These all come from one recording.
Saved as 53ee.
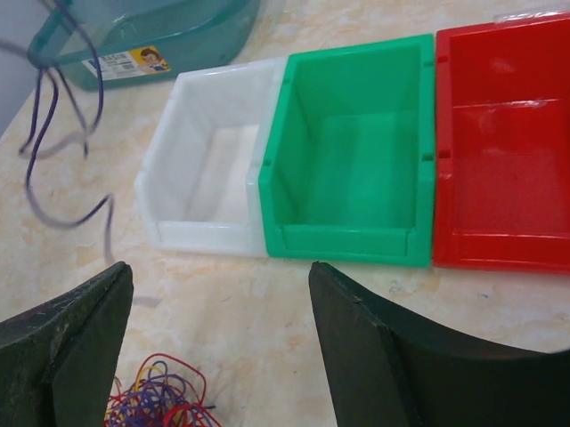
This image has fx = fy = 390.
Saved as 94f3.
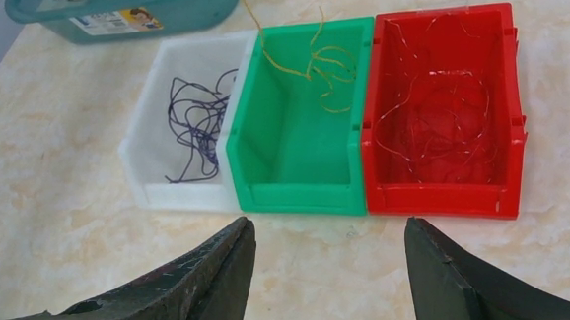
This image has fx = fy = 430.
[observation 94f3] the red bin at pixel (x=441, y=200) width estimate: 12 centimeters
